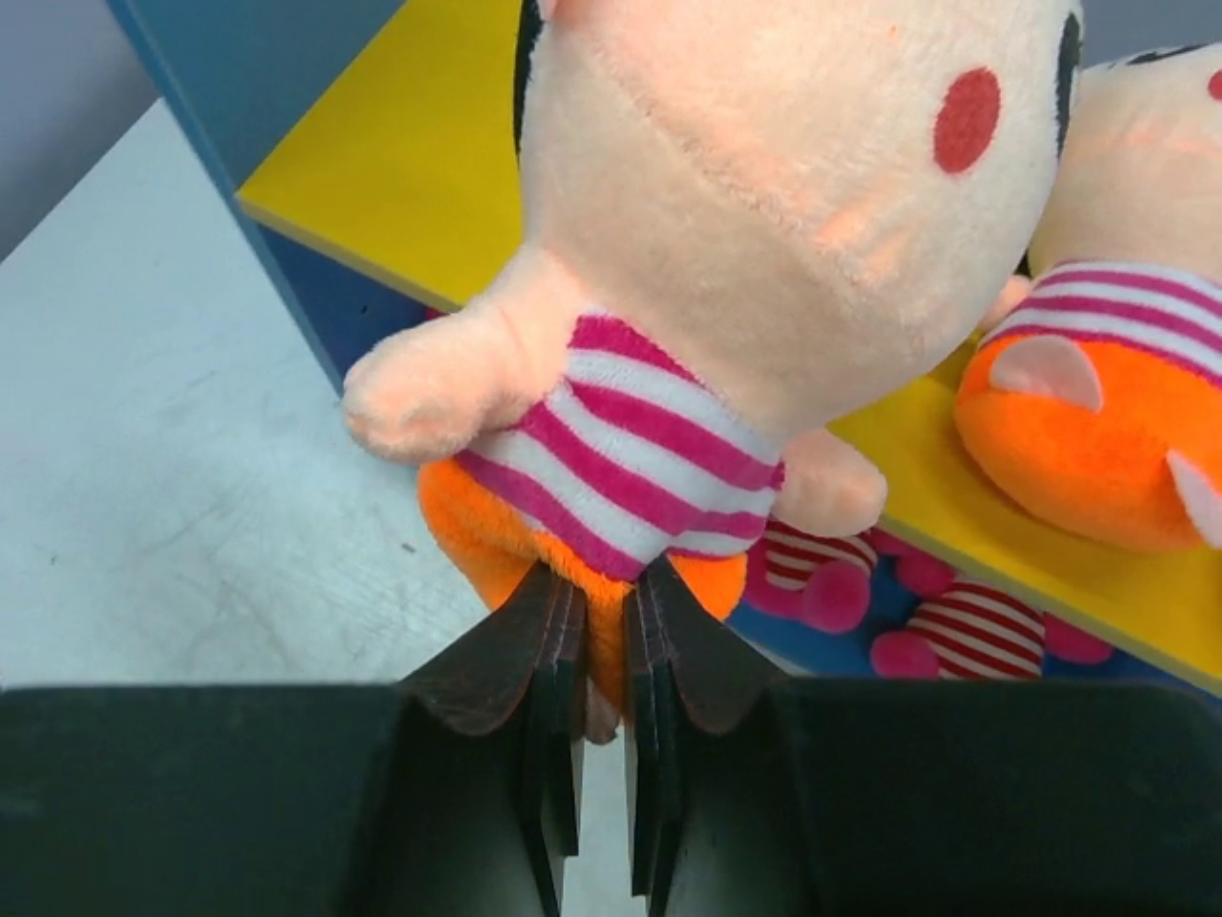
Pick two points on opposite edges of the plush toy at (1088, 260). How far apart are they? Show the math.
Physical size ≈ 15.5 cm
Endpoints: (1088, 71), (1088, 537)
Apparent size = 537 - 71 = 466 px
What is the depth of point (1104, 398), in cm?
20.8
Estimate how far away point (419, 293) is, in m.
0.285
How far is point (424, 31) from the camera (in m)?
0.325
